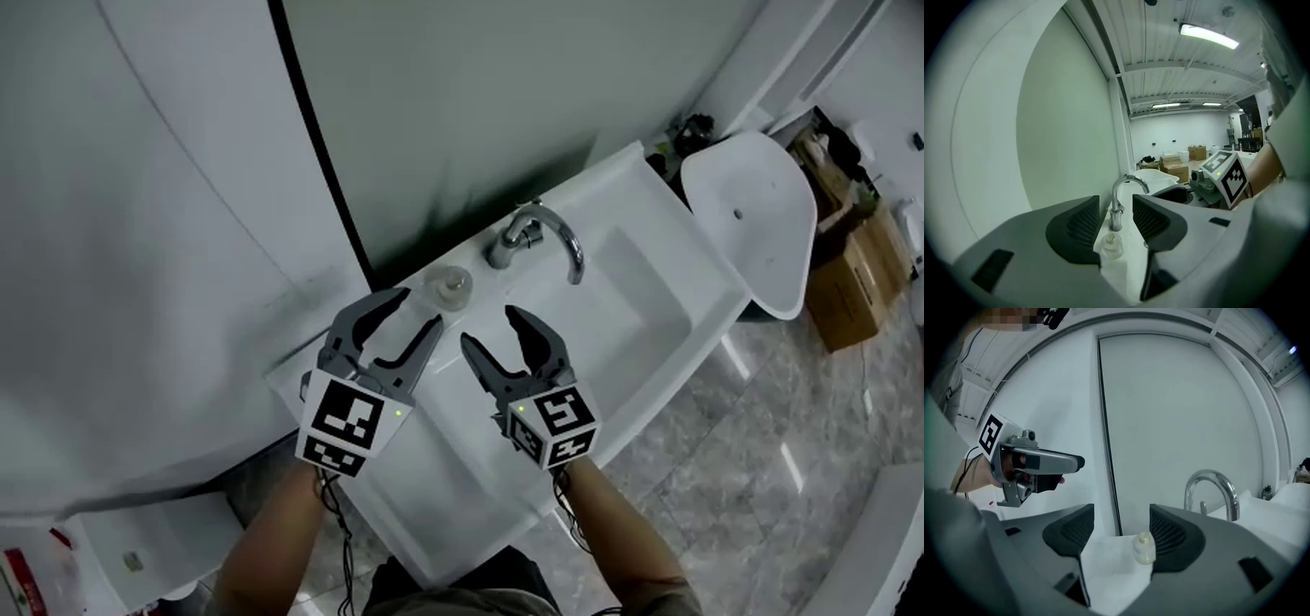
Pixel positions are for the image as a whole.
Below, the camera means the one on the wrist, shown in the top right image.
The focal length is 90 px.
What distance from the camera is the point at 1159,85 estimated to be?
2.313 meters

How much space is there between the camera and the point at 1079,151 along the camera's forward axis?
52.8 centimetres

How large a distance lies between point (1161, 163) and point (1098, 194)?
2413 mm

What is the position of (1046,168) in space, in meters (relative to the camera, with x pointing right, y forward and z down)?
(-0.266, 0.292, 0.062)

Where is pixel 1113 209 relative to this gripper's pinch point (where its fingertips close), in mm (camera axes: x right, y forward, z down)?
(-20, 224, 181)

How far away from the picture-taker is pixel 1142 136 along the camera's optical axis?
4884mm

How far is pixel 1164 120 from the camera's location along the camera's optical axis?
4.559 meters

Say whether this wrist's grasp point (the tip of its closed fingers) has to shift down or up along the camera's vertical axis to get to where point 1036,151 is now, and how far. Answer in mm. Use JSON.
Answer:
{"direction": "up", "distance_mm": 56}

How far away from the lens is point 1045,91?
296 mm

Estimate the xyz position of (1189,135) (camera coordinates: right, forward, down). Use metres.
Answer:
(4.204, 4.363, -0.977)

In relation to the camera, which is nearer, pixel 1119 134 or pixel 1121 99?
pixel 1119 134

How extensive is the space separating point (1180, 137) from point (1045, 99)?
5775mm

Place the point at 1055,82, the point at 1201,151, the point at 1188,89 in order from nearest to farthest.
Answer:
1. the point at 1055,82
2. the point at 1188,89
3. the point at 1201,151

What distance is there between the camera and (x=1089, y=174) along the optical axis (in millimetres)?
604

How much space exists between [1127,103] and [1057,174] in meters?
3.620

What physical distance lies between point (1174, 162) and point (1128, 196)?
2.268m

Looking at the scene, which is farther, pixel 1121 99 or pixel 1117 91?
pixel 1121 99

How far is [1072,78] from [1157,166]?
7.933 ft

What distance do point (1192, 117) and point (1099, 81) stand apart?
18.794 feet

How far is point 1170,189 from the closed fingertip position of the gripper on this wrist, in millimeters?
146

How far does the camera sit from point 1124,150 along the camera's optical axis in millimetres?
1651

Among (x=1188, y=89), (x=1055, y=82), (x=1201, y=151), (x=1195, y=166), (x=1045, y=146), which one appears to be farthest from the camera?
(x=1201, y=151)

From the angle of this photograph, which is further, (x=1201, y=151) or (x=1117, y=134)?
(x=1201, y=151)

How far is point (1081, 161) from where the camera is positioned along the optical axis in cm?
53.9

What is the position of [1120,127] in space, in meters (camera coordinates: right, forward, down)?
(0.066, 1.622, -0.453)

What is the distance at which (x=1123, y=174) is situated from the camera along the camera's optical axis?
5.552 feet

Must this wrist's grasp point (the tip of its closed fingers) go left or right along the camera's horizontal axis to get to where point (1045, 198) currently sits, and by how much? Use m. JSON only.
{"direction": "left", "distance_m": 0.265}
